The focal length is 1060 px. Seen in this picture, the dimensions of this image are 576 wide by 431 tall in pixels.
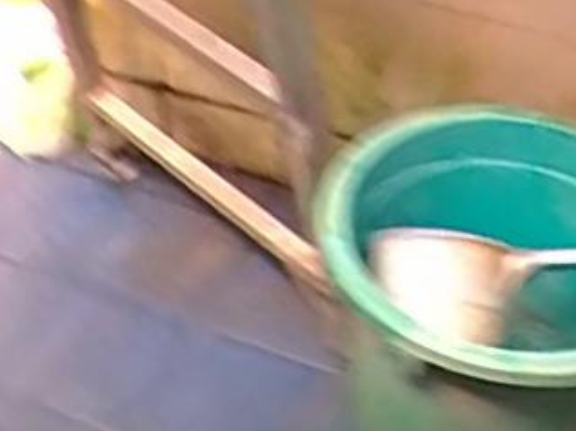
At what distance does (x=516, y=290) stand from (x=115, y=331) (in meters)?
0.681

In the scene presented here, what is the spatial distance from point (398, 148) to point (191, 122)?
67.3 centimetres

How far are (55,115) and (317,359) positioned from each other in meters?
0.614

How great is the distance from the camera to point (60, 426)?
4.618ft

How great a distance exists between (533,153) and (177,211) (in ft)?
2.403

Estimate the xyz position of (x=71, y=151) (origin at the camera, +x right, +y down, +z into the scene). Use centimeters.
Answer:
(-35.3, -10.4, 174.0)

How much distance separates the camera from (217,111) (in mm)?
1657

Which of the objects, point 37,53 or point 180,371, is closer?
point 180,371

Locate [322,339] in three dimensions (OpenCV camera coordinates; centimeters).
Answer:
(4.8, 17.0, 146.5)

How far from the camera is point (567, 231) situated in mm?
1037

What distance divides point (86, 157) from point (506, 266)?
912mm

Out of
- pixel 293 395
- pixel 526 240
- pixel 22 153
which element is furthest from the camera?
pixel 22 153

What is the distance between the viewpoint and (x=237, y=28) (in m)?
1.374

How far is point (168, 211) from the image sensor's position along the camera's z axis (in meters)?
1.677

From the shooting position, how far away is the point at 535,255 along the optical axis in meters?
0.984

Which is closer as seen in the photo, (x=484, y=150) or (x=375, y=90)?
(x=484, y=150)

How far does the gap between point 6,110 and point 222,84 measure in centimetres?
37.2

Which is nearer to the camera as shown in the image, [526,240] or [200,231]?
[526,240]

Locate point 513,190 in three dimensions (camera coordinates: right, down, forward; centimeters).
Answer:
(22.9, -2.6, 107.8)

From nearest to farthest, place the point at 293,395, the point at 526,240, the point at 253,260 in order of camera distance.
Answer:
1. the point at 526,240
2. the point at 293,395
3. the point at 253,260

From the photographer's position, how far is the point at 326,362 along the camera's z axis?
1.446 meters

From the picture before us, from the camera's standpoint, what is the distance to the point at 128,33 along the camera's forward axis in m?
1.773

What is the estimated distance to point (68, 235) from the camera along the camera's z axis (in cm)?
165.8
